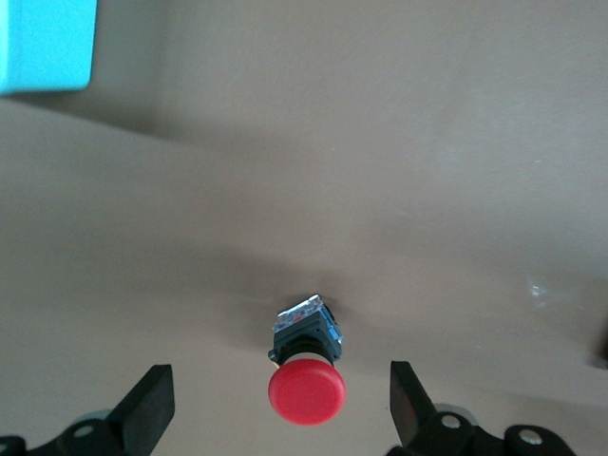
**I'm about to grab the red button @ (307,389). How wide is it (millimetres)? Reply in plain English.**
Around 39 millimetres across.

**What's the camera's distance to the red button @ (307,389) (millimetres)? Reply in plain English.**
185 millimetres.

